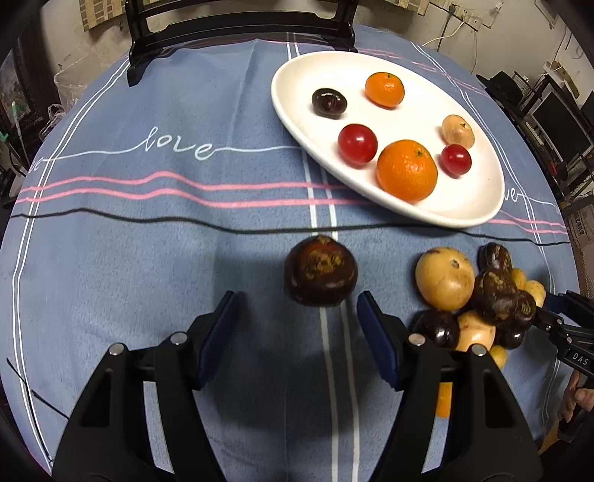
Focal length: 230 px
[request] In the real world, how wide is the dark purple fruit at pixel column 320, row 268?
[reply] 41 mm
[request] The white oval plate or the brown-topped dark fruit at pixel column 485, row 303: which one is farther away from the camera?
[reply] the white oval plate
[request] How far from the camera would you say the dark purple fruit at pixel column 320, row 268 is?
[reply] 120 mm
